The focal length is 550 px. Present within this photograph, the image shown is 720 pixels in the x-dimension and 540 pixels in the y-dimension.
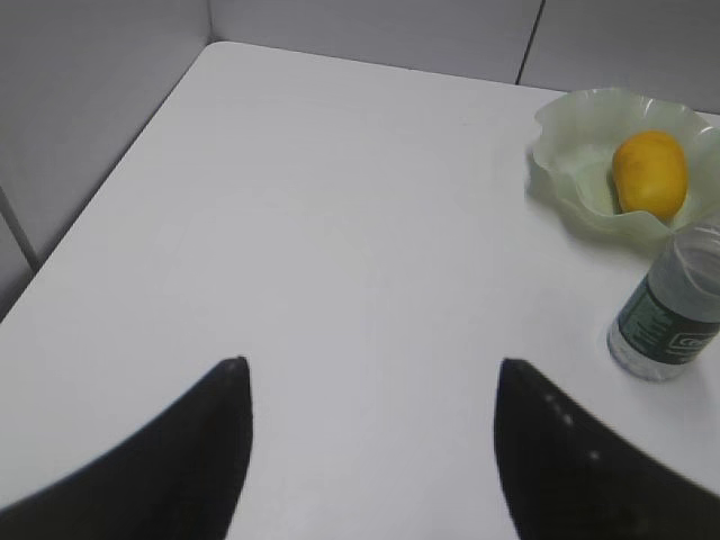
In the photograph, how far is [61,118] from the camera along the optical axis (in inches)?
17.11

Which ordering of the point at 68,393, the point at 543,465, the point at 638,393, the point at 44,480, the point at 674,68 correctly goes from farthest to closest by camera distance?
the point at 674,68
the point at 638,393
the point at 68,393
the point at 44,480
the point at 543,465

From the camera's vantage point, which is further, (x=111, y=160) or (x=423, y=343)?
(x=111, y=160)

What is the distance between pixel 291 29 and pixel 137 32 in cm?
21.2

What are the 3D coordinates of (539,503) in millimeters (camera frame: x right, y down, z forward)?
(30, 43, 94)

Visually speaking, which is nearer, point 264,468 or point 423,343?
point 264,468

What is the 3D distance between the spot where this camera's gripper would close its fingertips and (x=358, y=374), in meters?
0.275

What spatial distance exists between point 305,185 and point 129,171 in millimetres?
162

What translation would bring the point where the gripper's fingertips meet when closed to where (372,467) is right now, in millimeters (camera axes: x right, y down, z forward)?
(5, 100, 226)

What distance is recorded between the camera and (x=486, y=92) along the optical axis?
2.194ft

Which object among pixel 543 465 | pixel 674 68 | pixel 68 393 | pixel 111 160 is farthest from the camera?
pixel 674 68

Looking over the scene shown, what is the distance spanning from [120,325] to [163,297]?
3.6 cm

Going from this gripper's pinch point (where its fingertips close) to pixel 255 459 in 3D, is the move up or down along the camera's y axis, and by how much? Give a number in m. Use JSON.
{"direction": "down", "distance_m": 0.094}

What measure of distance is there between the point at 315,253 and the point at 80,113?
22.4 cm

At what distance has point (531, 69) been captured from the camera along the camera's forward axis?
678 mm

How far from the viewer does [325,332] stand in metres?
0.411

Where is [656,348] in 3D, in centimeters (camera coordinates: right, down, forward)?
(20.3, 6.7, 38.2)

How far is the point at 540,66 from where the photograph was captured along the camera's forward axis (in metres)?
0.676

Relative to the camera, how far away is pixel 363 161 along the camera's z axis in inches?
21.91

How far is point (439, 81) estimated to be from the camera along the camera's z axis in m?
0.677

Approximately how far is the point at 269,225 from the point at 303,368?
0.480ft

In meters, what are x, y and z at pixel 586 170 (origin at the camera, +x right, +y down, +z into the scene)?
(0.235, -0.082, 0.577)

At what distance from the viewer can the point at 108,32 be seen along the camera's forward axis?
0.477m

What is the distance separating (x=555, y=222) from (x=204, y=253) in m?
0.318

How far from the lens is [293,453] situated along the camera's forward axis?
34.8 centimetres

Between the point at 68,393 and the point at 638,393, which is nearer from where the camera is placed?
the point at 68,393

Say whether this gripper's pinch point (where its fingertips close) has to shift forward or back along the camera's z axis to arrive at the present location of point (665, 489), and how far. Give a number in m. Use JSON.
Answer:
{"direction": "back", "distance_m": 0.049}
